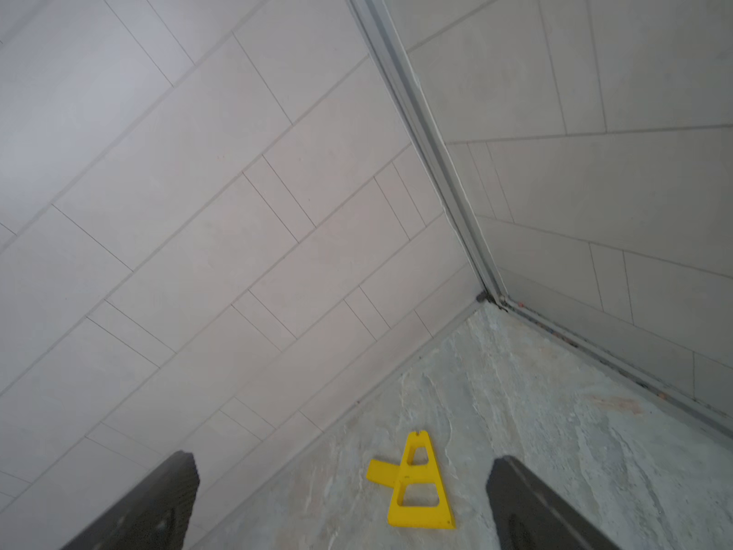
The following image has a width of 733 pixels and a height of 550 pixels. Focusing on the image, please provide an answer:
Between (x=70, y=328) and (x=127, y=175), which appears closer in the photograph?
(x=127, y=175)

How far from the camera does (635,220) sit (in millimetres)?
318

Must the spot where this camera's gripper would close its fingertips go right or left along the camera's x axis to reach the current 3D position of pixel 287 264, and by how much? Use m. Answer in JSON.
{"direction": "left", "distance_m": 0.135}

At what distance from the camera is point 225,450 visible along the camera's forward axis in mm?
599

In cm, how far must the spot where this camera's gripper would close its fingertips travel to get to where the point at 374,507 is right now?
51.1

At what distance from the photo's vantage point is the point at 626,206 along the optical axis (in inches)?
12.36

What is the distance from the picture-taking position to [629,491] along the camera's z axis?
350 mm

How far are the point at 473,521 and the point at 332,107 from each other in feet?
1.914

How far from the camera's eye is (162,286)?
47.6cm

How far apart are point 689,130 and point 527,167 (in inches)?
6.34

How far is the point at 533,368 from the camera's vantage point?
0.510 m

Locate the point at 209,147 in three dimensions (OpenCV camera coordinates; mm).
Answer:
(-232, -173, 442)

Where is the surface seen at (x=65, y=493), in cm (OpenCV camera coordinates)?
(-57.2, 38.7, 52.3)

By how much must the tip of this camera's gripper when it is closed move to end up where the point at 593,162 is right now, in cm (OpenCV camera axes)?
(21.8, -15.2, 21.9)

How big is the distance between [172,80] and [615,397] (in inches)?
27.79

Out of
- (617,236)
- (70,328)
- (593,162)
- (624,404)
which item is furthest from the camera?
(70,328)

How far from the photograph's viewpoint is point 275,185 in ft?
1.597

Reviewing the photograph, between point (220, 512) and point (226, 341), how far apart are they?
403 mm

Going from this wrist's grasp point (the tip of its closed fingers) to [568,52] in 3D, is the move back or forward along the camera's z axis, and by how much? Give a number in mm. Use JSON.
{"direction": "forward", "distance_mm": 169}

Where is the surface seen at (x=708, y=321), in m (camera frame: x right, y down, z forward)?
(0.330, 0.042, 0.325)

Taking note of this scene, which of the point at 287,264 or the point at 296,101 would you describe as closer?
the point at 296,101

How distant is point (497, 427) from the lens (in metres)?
0.475

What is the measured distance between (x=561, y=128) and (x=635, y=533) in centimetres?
39.0

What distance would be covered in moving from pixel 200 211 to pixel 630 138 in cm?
50.7

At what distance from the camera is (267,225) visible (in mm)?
501

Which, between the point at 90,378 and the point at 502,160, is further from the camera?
the point at 90,378

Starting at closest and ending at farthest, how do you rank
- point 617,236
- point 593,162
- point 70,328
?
point 593,162
point 617,236
point 70,328
